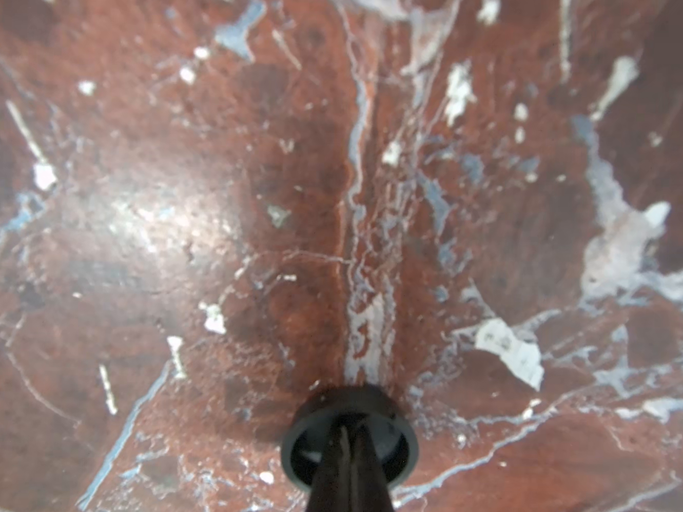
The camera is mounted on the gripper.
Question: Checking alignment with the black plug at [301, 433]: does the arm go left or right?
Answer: left

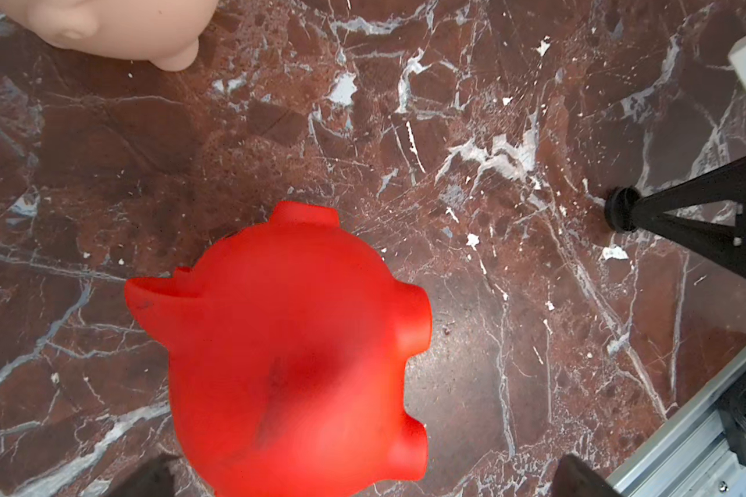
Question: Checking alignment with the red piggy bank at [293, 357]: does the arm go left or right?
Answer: left

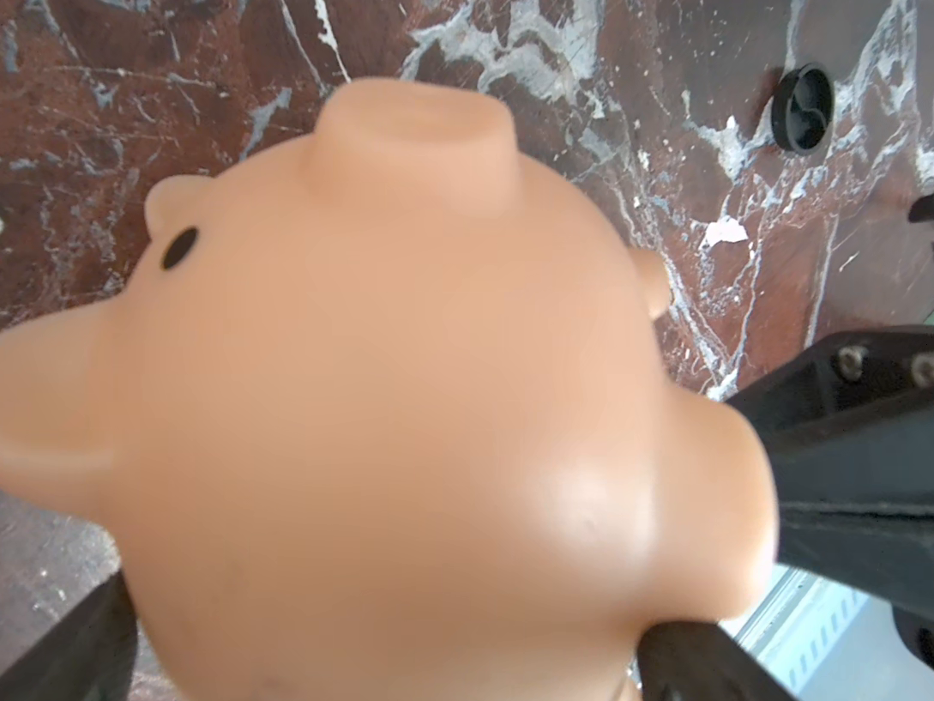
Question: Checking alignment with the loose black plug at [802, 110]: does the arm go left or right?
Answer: right

